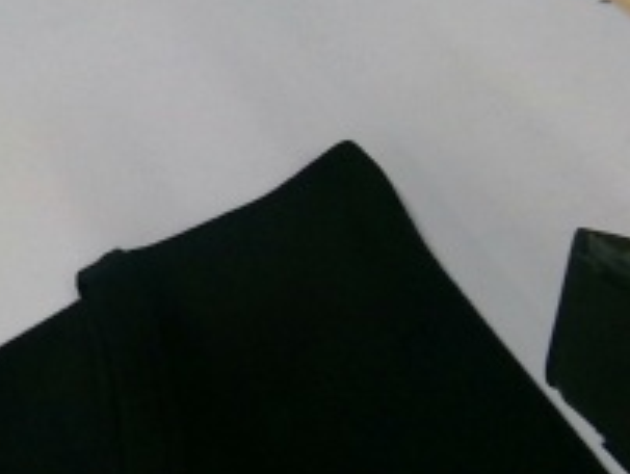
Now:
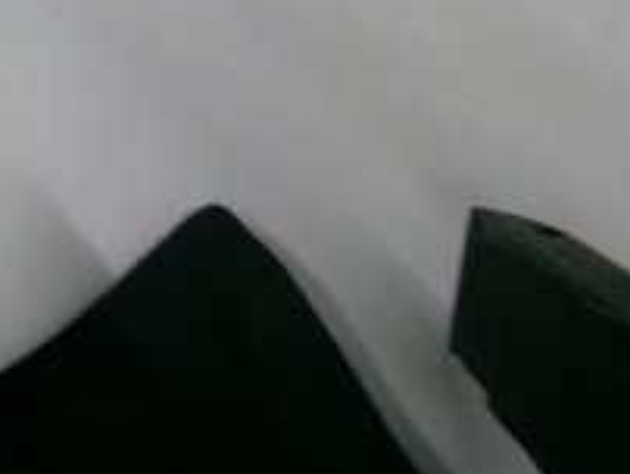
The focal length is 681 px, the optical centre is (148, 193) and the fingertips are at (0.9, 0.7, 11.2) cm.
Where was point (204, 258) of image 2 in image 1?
[335, 171]
